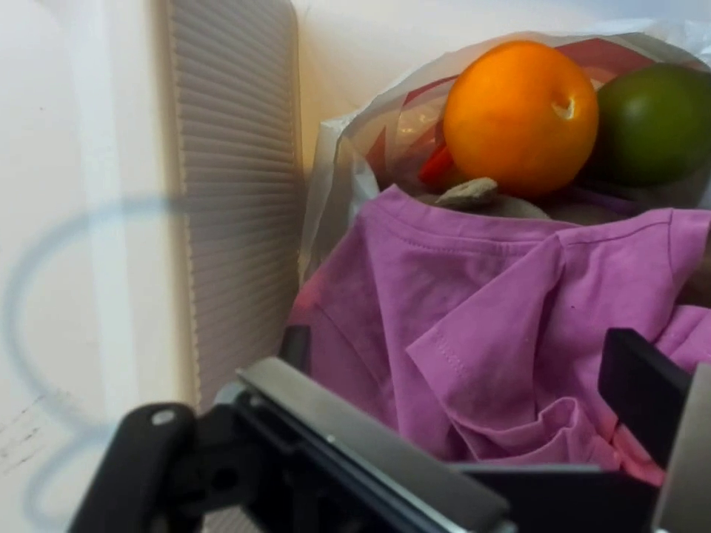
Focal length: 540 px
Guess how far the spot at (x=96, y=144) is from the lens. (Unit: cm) 22
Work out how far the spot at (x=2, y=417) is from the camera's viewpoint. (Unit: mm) 247
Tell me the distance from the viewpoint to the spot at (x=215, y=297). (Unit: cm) 24
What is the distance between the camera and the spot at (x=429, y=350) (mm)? 230
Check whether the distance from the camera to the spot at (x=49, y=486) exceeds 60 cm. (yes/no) no
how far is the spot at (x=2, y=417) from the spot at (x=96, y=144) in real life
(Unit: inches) 5
